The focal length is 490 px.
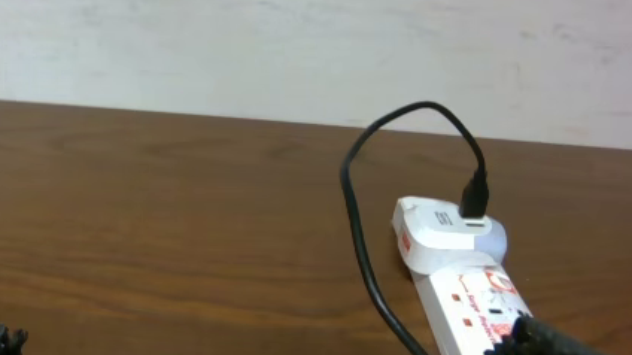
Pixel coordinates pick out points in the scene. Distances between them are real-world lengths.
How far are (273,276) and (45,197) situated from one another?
219 mm

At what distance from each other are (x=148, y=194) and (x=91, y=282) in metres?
0.121

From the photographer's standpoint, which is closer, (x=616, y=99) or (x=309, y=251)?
(x=309, y=251)

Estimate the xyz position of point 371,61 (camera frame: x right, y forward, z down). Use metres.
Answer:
(0.064, 0.590, -0.136)

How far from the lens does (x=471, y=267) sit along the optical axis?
35.1cm

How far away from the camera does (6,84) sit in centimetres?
55.4

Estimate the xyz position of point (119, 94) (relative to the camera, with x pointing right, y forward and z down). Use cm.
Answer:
(-24.3, 57.8, -10.3)

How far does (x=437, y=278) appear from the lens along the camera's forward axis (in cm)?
34.5

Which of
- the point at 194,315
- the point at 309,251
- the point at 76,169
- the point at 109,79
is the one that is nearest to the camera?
the point at 194,315

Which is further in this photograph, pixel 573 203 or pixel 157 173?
pixel 573 203

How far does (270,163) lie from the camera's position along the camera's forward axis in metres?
0.507

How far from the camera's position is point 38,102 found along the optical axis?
570mm

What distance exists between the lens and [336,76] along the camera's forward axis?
0.594m

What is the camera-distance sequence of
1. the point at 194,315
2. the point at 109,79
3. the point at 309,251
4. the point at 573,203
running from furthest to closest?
the point at 109,79, the point at 573,203, the point at 309,251, the point at 194,315

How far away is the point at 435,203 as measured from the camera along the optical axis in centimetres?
36.4

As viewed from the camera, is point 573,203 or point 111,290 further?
point 573,203

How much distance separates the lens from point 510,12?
575 mm

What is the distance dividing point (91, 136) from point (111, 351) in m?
0.306

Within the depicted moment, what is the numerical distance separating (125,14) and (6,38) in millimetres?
148

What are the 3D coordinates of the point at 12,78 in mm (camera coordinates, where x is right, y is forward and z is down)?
(-372, 552, -123)

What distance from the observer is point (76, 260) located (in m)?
0.338

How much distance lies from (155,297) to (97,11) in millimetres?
372

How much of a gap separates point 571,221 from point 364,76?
0.877 ft
